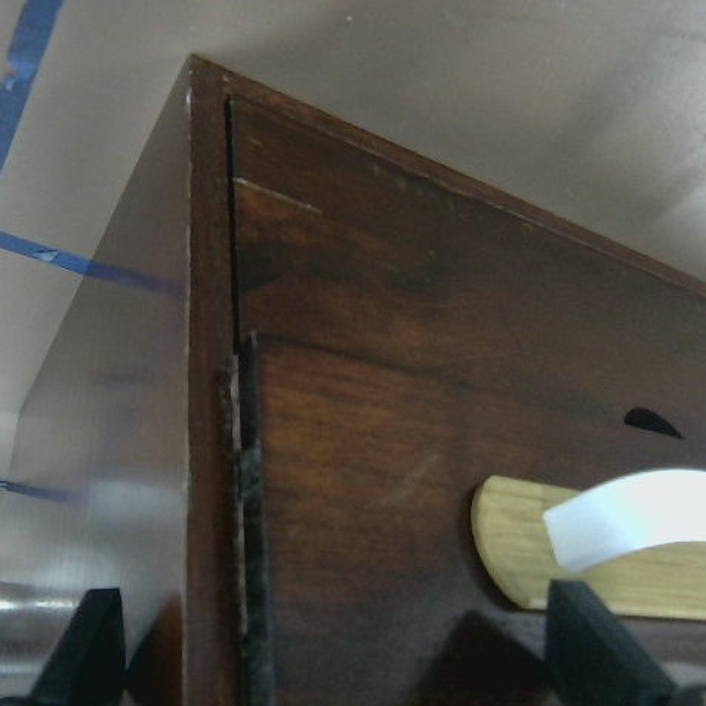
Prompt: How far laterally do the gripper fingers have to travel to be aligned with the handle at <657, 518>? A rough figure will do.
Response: Around 3 in right.

